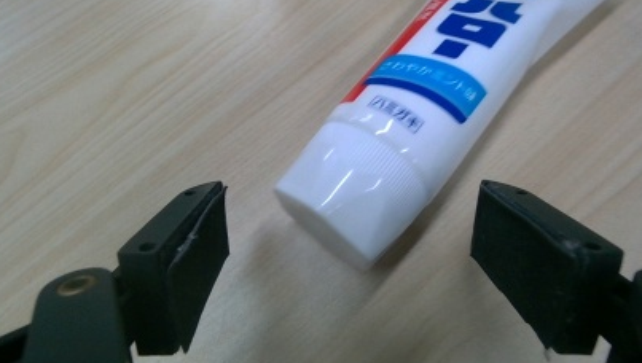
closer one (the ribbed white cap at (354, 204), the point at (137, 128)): ribbed white cap at (354, 204)
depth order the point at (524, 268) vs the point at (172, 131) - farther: point at (172, 131)
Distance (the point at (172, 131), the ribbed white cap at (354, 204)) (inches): 4
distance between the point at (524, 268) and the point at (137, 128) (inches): 6
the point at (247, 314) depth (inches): 5
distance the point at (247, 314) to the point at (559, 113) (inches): 6
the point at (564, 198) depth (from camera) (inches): 5
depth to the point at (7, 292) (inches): 5
